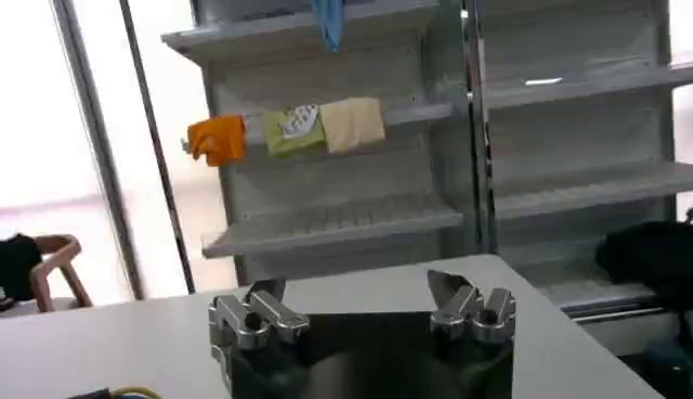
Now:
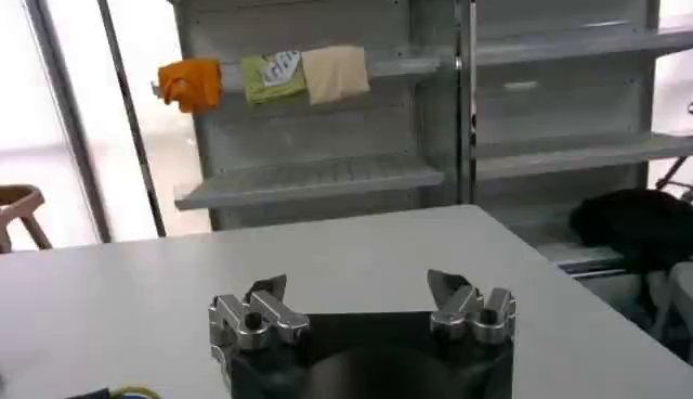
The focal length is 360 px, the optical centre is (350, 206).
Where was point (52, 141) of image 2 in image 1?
[90, 192]
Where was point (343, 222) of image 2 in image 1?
[364, 275]
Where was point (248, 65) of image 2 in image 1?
[270, 120]
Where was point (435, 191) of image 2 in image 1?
[455, 231]
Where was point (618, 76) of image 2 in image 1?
[634, 109]
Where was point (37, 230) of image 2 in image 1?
[74, 279]
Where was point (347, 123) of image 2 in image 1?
[365, 166]
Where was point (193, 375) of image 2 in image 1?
out of view
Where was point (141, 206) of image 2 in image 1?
[169, 251]
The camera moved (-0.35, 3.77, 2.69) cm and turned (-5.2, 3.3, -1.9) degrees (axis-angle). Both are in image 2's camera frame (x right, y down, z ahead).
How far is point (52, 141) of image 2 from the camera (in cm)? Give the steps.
Same point in image 1: (90, 192)
Lens distortion: small
Corrected for the turn = (90, 192) rotated by (5.2, -3.3, 1.9) degrees = (56, 148)
Disparity in y = 148 - 141 = 7 px, too small to triangulate
Depth ~ 174.6 cm
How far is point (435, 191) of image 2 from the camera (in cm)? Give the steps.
Same point in image 1: (455, 231)
Lens distortion: small
Corrected for the turn = (455, 231) rotated by (5.2, -3.3, 1.9) degrees = (432, 201)
Disparity in y = 201 - 191 = 10 px
Pixels from centre = 201 - 206 = -5 px
Depth = (focal length * move down - pixels from centre * move ahead) / disparity = (360 * 3.77 - (-5) * 2.69) / 10 = (1357.2 - (-13.45)) / 10 = 1370.65 / 10 = 137.1 cm
